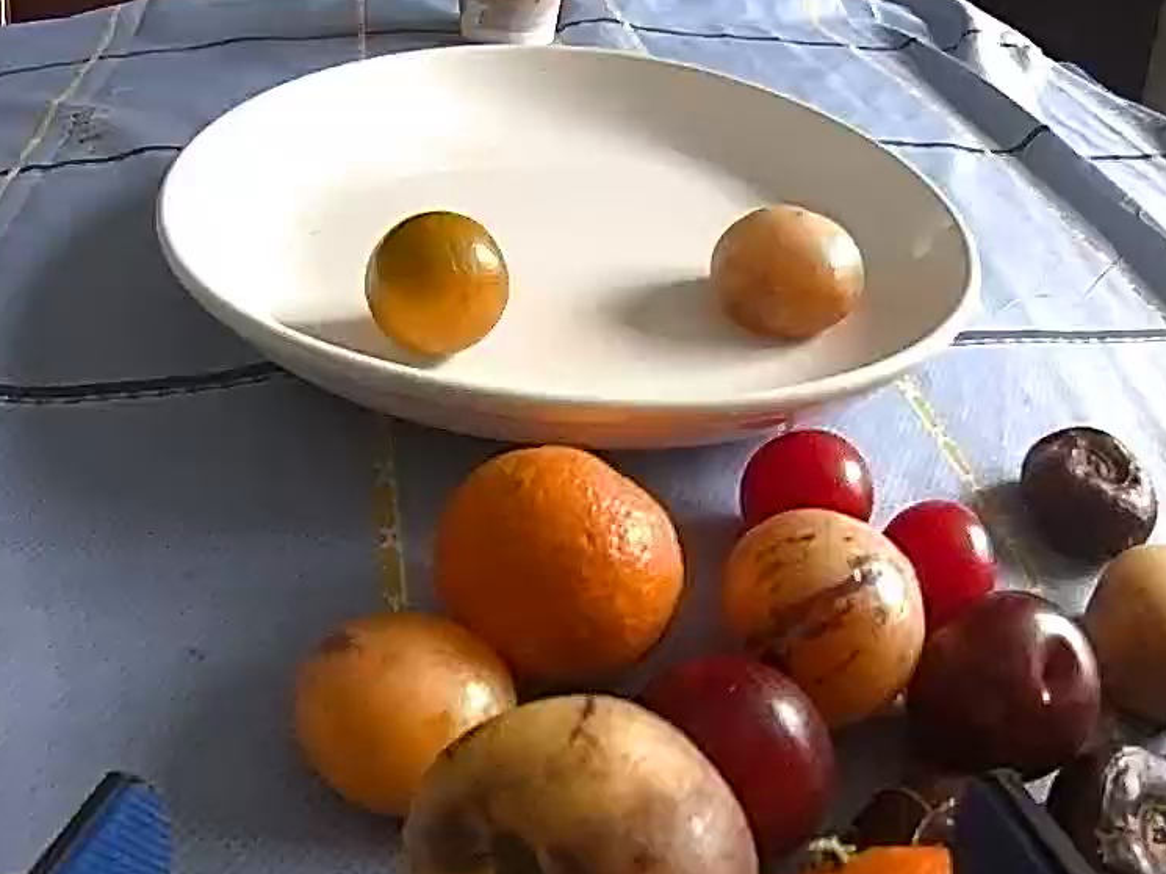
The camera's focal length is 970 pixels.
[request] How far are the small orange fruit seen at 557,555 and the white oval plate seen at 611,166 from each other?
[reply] 24.3 cm
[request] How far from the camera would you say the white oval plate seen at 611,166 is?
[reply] 36.0 cm
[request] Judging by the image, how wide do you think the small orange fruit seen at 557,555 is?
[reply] 4.5 cm
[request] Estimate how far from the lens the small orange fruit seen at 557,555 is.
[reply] 16.5 cm
